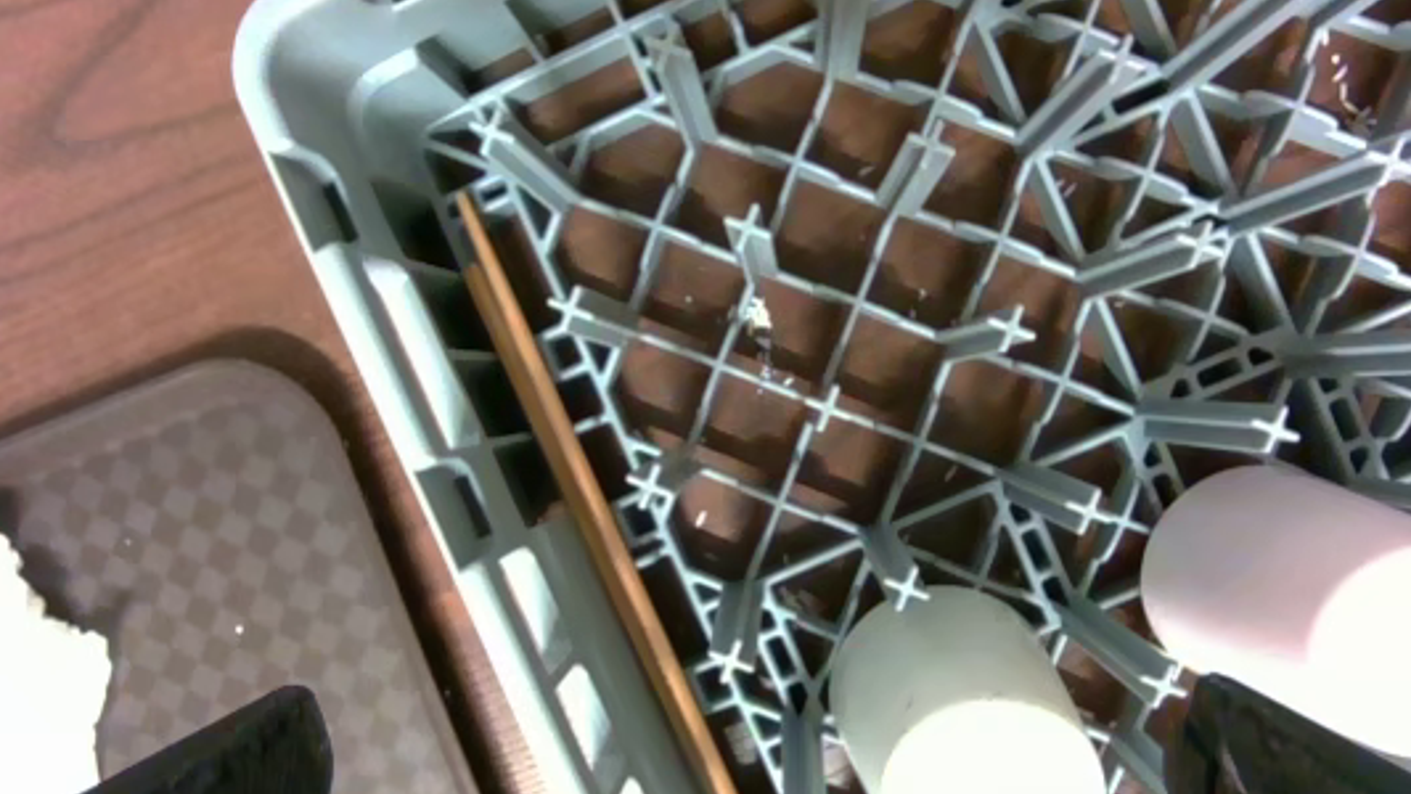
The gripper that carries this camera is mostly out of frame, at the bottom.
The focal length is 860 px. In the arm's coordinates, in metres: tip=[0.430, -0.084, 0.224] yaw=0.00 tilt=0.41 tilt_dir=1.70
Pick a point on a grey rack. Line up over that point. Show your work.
Grey rack: pixel (1346, 358)
Spot straight below the gripper: (772, 527)
Error right in the image ≈ 0.184 m
Error up in the image ≈ 0.060 m
Image right, in the arm's axes = (cos(yaw), sin(yaw)) = (cos(0.00), sin(0.00)) = (1.000, 0.000)
Image up, in the arm's axes = (-sin(yaw), cos(yaw)) = (0.000, 1.000)
Move = error right · image right + error up · image up = 0.184 · (1.000, 0.000) + 0.060 · (0.000, 1.000) = (0.184, 0.060) m
Goal = tip + move = (0.430, -0.084) + (0.184, 0.060) = (0.614, -0.024) m
Distance to move = √(0.184² + 0.060²) = 0.194 m
Lined up already (within 0.02 m)? 0.194 ≥ 0.02, so no
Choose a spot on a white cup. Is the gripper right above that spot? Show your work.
White cup: pixel (975, 763)
Spot straight below the gripper: (772, 527)
Error right in the image ≈ 0.054 m
Error up in the image ≈ -0.049 m
Image right, in the arm's axes = (cos(yaw), sin(yaw)) = (cos(0.00), sin(0.00)) = (1.000, 0.000)
Image up, in the arm's axes = (-sin(yaw), cos(yaw)) = (0.000, 1.000)
Move = error right · image right + error up · image up = 0.054 · (1.000, 0.000) + (-0.049) · (0.000, 1.000) = (0.054, -0.049) m
Goal = tip + move = (0.430, -0.084) + (0.054, -0.049) = (0.484, -0.133) m
Distance to move = √(0.054² + (-0.049)²) = 0.073 m
Lined up (within 0.02 m)? 0.073 ≥ 0.02, so no
